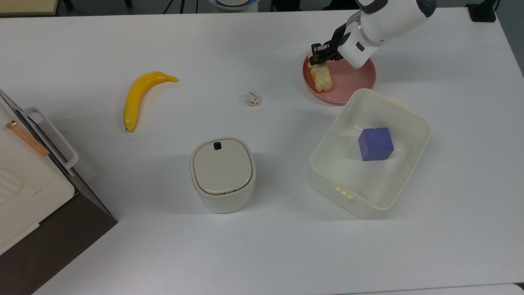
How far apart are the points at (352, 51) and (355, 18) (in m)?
0.07
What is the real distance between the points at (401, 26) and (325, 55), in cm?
23.9
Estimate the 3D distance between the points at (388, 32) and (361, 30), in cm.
6.0
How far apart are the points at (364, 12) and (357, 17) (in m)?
0.02
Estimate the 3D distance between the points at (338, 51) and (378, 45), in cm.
9.7
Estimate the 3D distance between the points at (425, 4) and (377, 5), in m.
0.08
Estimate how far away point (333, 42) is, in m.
0.84
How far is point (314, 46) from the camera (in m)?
0.87
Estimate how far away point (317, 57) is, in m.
0.90
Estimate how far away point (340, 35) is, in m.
0.82
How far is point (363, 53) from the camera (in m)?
0.77
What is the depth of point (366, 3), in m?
0.70
